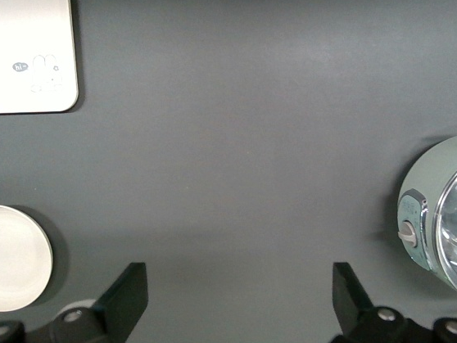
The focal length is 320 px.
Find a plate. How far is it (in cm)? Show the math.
Location: (20, 244)
Endpoints: (21, 212), (21, 308)
Size in pixels = 308 - 212 = 96 px
Actual size ~ 18.1 cm
Depth = focal length * actual size / size in pixels = 320 * 18.1 / 96 = 60.3 cm
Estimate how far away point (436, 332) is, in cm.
9.7
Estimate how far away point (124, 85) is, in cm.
55.1
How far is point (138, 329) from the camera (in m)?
0.602
